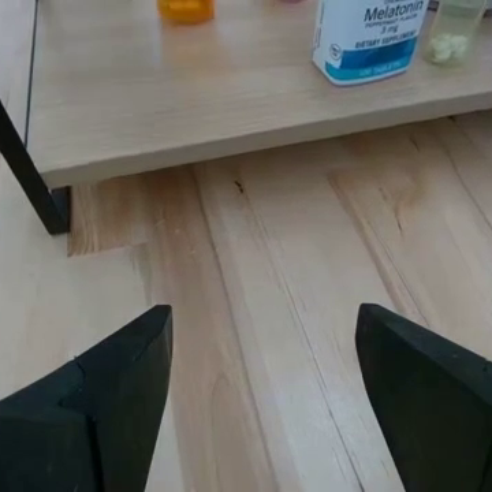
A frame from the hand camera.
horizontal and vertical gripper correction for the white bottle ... 5.5 cm to the right, 7.9 cm up
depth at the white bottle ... 21.7 cm
